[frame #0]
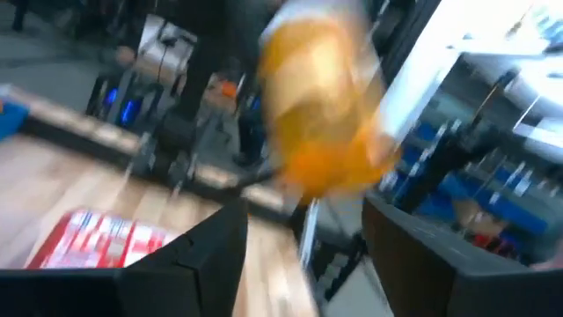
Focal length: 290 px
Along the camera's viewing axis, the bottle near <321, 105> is 11 cm out.
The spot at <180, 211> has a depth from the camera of 59 cm.
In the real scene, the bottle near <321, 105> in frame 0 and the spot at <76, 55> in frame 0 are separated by 486 cm, point to point.
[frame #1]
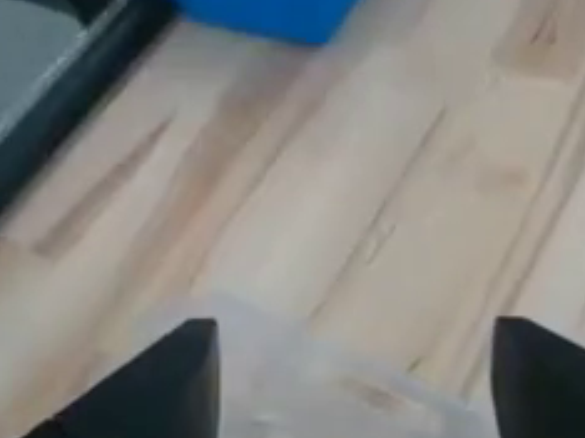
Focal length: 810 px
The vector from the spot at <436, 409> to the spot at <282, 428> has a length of 6 cm.
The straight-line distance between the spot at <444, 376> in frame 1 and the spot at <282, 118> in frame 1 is 16 cm.
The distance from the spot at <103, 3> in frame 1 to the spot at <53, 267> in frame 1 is 20 cm.
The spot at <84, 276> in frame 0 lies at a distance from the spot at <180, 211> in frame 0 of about 60 cm.
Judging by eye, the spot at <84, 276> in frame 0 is 3 cm from the camera.
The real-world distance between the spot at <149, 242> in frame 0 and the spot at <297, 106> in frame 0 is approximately 33 cm.
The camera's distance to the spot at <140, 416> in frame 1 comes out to 7 cm.
